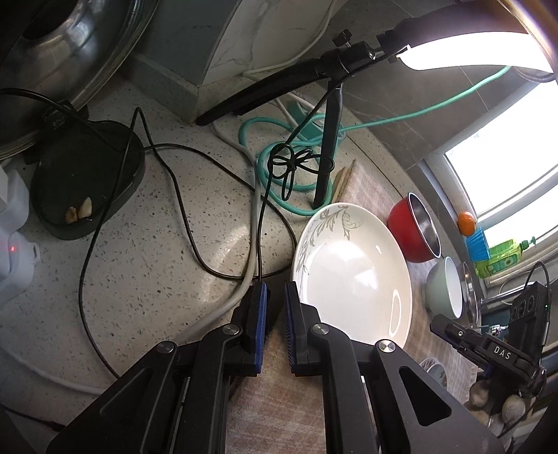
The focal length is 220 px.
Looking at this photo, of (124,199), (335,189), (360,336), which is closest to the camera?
(124,199)

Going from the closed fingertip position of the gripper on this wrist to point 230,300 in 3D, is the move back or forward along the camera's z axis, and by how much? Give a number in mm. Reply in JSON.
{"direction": "forward", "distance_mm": 44}

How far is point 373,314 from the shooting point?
21.1 centimetres

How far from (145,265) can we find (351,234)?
8.33 inches

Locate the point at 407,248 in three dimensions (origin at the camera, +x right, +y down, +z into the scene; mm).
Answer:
(184, 24, 260)

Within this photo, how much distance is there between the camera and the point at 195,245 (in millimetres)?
178

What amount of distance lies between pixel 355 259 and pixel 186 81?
11.55 inches

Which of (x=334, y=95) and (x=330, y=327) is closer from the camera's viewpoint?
(x=330, y=327)

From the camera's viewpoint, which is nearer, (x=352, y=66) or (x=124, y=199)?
(x=352, y=66)

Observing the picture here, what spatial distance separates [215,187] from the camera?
0.217 metres

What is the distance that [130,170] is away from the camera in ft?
0.526

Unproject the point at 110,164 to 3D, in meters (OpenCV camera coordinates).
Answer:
(-0.159, -0.064, 0.152)

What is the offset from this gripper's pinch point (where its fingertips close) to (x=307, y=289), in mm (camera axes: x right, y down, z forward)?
(27, 16, 51)

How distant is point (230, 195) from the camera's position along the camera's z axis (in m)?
0.223

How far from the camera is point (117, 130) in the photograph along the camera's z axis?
16.2 centimetres

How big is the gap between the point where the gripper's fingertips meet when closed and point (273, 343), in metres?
0.056

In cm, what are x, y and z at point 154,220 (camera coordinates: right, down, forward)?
(-11.0, -1.0, 17.2)

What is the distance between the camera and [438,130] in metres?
0.326

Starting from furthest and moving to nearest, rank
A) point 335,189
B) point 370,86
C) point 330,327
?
point 370,86
point 335,189
point 330,327

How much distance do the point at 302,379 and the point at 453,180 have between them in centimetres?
66.5

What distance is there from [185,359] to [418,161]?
545 millimetres

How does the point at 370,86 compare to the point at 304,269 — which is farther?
the point at 370,86

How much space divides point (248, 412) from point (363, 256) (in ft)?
0.663

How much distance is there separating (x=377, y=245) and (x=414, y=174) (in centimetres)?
32.7

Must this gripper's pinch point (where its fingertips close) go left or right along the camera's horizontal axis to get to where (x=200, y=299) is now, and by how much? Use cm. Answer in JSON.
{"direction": "left", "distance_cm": 6.4}

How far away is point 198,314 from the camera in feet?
0.534

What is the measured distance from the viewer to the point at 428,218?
0.993ft
